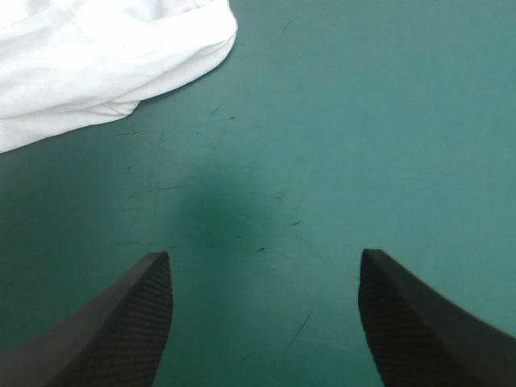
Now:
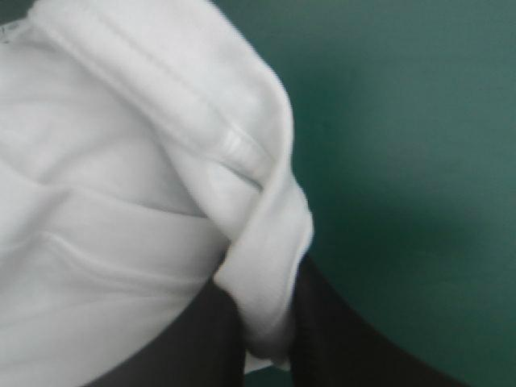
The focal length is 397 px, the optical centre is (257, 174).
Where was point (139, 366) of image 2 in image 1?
on the gripper
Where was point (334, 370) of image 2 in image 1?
on the gripper
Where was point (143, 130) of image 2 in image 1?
out of view
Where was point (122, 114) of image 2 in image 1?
out of view
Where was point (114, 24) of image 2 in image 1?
out of view
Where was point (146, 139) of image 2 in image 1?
out of view
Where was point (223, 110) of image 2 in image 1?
out of view
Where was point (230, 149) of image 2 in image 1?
out of view
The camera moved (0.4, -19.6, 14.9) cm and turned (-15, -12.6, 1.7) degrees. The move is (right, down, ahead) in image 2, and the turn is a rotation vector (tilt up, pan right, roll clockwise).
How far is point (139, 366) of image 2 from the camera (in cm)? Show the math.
Same point in image 1: it moves with the camera, so can't triangulate
Estimated depth ≈ 6.5 cm
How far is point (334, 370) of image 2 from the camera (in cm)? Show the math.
Same point in image 1: it moves with the camera, so can't triangulate
Estimated depth ≈ 6.3 cm
